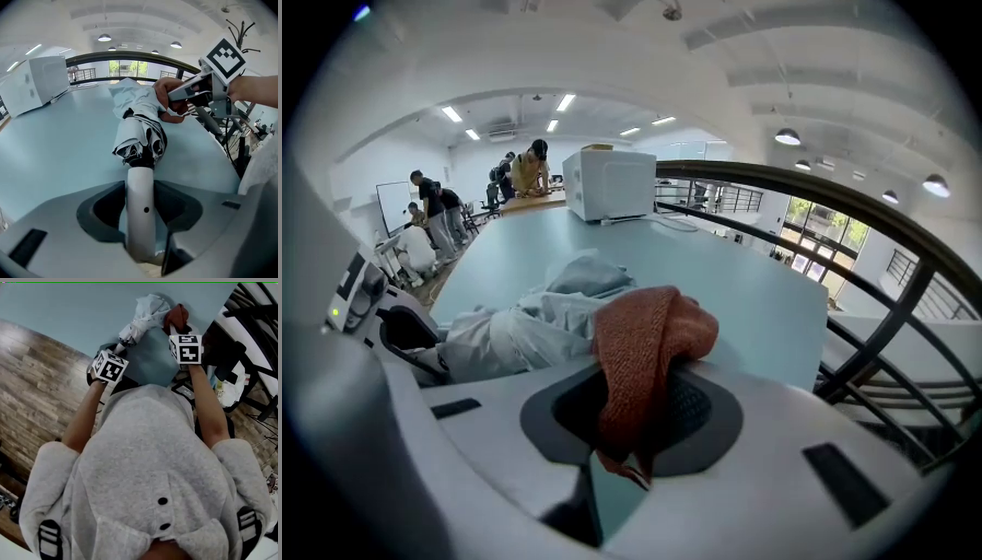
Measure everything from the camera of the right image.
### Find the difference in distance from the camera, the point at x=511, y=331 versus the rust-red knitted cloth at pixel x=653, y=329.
The offset in depth of the point at x=511, y=331 relative to the rust-red knitted cloth at pixel x=653, y=329 is 30 millimetres.

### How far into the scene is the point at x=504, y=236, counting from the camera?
The image puts the point at x=504, y=236 at a depth of 488 millimetres.

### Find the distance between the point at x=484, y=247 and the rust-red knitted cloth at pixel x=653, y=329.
The estimated distance from the rust-red knitted cloth at pixel x=653, y=329 to the point at x=484, y=247 is 598 millimetres.

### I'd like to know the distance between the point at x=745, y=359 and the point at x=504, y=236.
Measured point to point, the point at x=745, y=359 and the point at x=504, y=236 are 717 millimetres apart.

